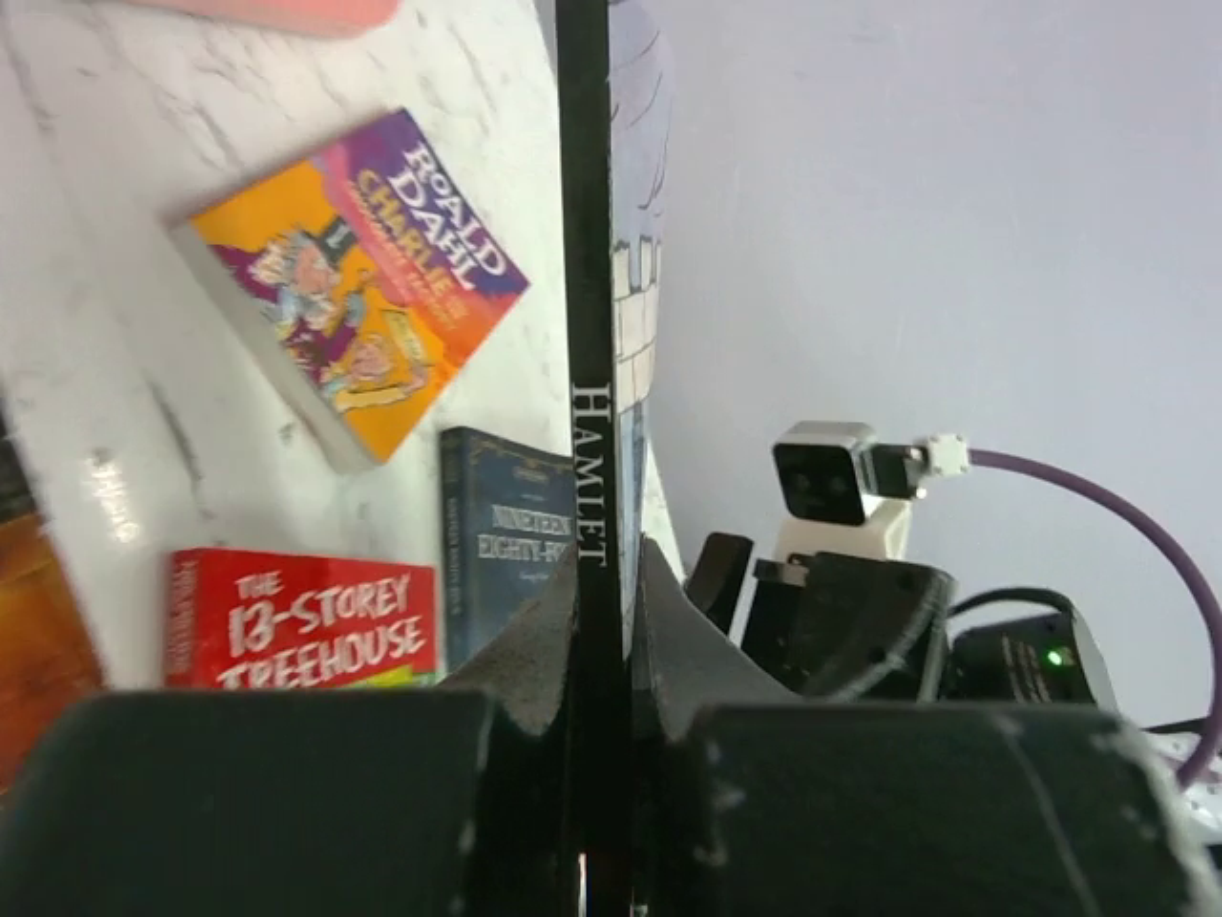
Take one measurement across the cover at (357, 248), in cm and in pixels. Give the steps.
Actual size ≈ 12.5 cm
Endpoints: (297, 165), (450, 377)
Apparent size = √((450 - 297)² + (377 - 165)²) = 261 px
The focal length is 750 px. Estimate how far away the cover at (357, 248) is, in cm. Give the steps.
Distance from the camera = focal length · actual size / apparent size = 750 · 12.5 / 261 = 35.9 cm
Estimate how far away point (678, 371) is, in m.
0.826
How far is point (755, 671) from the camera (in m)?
0.084
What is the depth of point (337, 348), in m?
0.345
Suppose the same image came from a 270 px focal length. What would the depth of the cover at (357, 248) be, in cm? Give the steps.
Distance from the camera = focal length · actual size / apparent size = 270 · 12.5 / 261 = 12.9 cm
